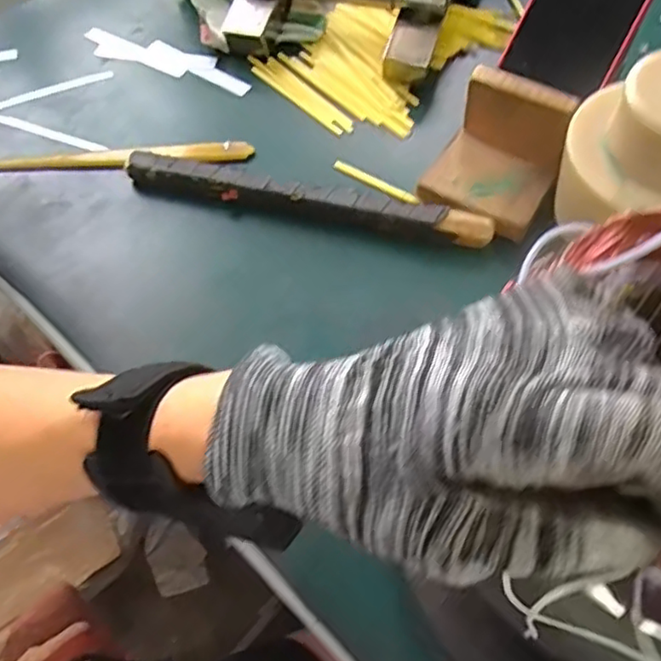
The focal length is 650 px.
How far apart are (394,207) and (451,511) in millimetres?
304

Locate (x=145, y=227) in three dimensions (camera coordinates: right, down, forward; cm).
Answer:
(-13.4, -7.4, 47.0)

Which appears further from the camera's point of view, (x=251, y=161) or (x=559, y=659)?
(x=251, y=161)

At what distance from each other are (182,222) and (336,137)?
0.139 m

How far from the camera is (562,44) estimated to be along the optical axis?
0.508 meters

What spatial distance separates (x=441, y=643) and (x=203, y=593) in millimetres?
799

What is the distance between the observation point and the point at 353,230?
1.484 feet

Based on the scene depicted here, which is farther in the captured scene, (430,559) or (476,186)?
(476,186)

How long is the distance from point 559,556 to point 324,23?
1.721 feet

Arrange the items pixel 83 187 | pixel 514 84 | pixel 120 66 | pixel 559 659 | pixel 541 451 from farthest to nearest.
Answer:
pixel 120 66 > pixel 83 187 > pixel 514 84 > pixel 559 659 > pixel 541 451

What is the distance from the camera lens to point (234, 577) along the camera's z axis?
1.030 m

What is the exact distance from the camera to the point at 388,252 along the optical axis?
1.477 ft

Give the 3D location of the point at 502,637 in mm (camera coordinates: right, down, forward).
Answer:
(81, 144, 305)

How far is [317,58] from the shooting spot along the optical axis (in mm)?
555

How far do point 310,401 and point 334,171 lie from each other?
315 millimetres

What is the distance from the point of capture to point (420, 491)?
17.4 cm

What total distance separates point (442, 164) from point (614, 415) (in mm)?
348

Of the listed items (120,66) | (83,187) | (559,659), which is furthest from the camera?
(120,66)

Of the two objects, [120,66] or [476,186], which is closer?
[476,186]

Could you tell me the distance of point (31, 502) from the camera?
249 millimetres

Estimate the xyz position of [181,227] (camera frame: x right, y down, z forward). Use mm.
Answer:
(-109, -75, 473)

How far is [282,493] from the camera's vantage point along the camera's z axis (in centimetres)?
20.1

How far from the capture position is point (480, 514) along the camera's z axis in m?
0.173
